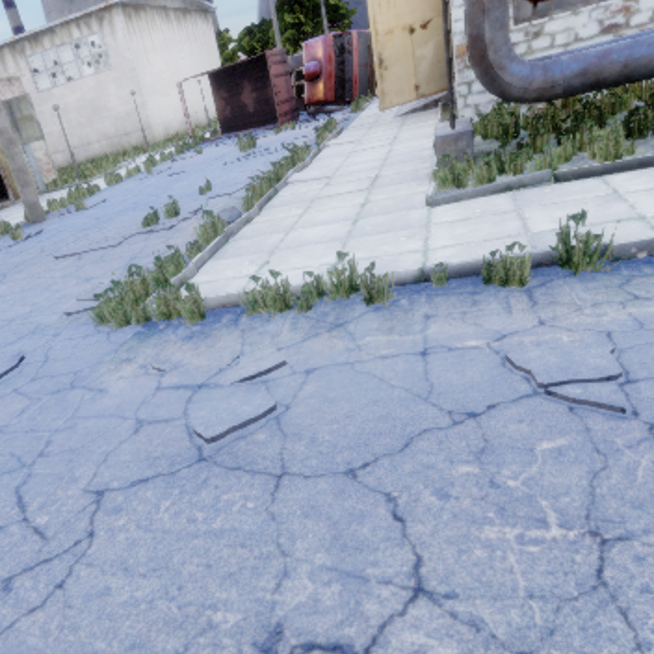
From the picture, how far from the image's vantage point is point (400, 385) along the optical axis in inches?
166

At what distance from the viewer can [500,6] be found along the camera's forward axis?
977 centimetres

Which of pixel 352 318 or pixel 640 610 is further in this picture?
pixel 352 318

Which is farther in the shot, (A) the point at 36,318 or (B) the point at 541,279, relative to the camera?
(A) the point at 36,318

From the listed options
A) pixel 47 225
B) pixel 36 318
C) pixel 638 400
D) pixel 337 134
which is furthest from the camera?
pixel 337 134

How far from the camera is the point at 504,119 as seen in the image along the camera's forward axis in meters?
13.2

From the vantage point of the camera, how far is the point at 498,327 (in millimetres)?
4811

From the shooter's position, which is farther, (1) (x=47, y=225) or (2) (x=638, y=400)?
(1) (x=47, y=225)

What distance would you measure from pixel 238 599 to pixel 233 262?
19.8ft

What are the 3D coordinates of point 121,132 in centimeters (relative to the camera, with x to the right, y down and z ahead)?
(-1306, -1213, 3729)

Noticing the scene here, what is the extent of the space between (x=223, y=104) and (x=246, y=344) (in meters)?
29.4

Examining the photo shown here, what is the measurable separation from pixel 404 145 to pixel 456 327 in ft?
34.6

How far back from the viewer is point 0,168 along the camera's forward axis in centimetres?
2513

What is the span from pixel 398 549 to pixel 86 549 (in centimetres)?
169

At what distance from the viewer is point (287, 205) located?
11122 mm

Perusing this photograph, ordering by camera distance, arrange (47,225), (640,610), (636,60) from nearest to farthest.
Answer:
(640,610)
(636,60)
(47,225)

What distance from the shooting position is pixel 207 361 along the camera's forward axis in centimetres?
512

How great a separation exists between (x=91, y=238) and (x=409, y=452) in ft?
35.7

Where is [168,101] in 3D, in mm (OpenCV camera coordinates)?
(-10693, -14746, 39851)

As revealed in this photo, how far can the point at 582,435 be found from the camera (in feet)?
11.2

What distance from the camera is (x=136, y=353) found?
566 cm

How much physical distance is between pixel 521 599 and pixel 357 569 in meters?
0.67

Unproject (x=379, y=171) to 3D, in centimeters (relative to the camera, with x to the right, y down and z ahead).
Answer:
(90, -291, 1220)
